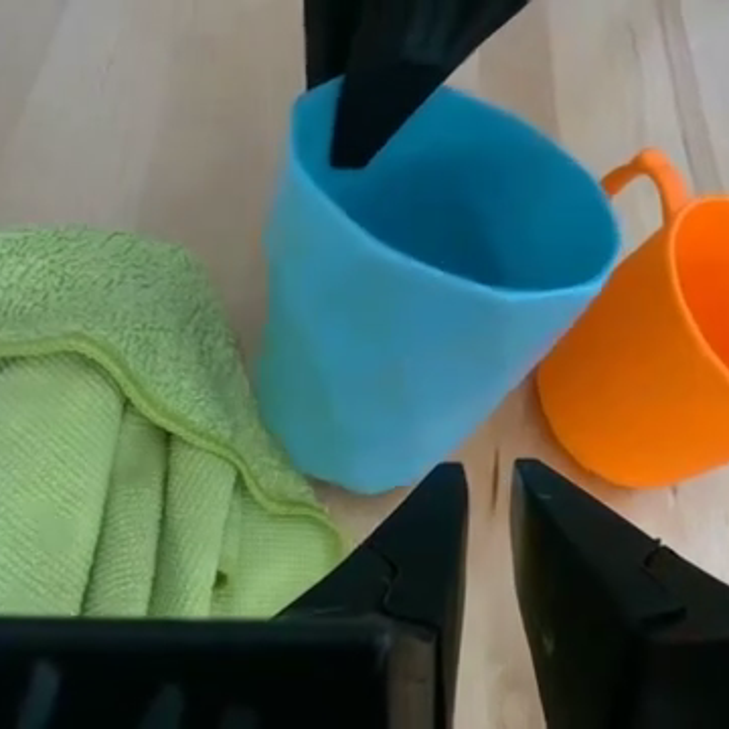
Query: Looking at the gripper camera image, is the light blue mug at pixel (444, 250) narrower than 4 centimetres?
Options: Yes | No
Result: No
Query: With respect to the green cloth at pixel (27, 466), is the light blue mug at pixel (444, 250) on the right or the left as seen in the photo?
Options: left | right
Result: right
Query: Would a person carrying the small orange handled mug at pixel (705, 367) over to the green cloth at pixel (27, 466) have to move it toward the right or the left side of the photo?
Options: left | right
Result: left
